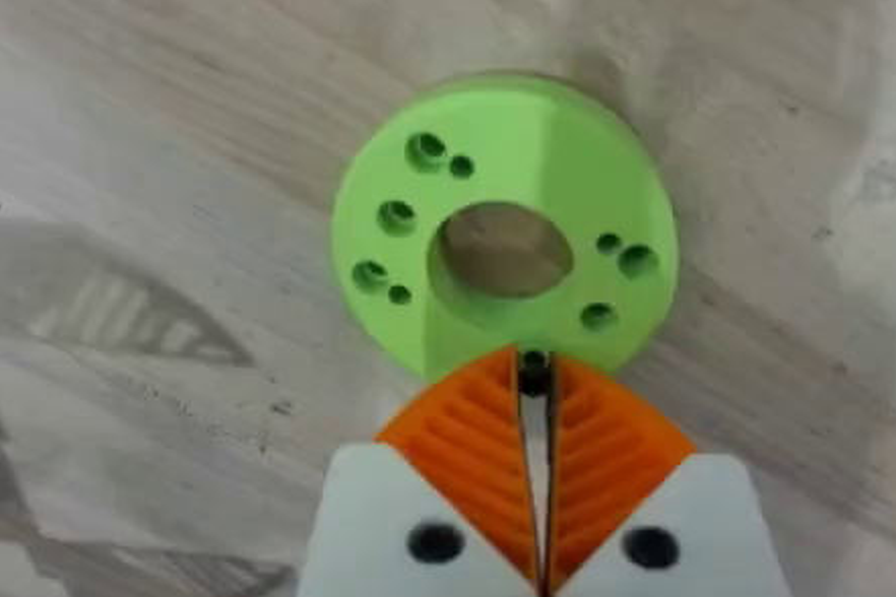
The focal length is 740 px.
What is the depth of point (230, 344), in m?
0.233
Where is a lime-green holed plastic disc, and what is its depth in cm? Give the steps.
Location: (502, 139)
Opposite edges: (335, 234), (673, 215)
Size in pixels = √((673 - 335)² + (234 - 215)²) = 339 px
Real size ≈ 8.7 cm
Distance from the camera = focal length × real size / size in pixels = 740 × 8.7 / 339 = 19.0 cm
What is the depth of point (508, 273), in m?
0.205
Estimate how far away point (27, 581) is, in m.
0.312
